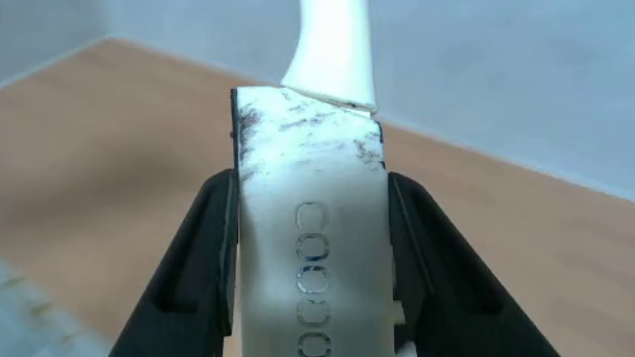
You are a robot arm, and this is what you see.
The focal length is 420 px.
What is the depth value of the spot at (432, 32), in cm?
68.7
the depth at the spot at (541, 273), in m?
0.559
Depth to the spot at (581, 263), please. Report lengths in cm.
57.4
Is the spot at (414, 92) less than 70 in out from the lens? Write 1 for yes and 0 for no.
1
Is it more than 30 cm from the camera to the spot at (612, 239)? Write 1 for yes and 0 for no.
1
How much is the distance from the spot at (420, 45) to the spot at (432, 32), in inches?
1.1
